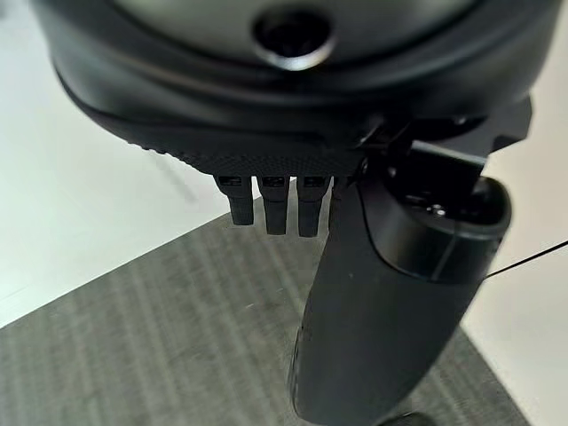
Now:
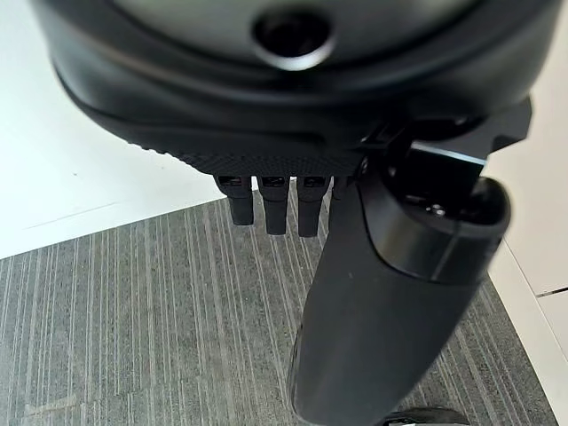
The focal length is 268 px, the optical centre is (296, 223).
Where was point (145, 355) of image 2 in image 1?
out of view
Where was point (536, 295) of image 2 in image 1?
hidden
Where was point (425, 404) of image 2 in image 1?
[396, 412]
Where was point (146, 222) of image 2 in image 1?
[73, 293]
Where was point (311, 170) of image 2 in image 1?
on the gripper
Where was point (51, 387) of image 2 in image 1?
out of view
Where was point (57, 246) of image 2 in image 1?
out of view
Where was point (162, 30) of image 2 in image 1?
on the gripper
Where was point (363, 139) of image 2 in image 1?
on the gripper
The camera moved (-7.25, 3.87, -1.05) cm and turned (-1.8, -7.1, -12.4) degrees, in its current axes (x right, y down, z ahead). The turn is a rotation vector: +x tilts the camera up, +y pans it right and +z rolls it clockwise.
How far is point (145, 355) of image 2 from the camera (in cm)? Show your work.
Same point in image 1: out of view, so can't triangulate
Depth by eye ≈ 59.1 cm
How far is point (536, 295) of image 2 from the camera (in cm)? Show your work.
Same point in image 1: hidden, so can't triangulate
Depth by eye ≈ 47.6 cm
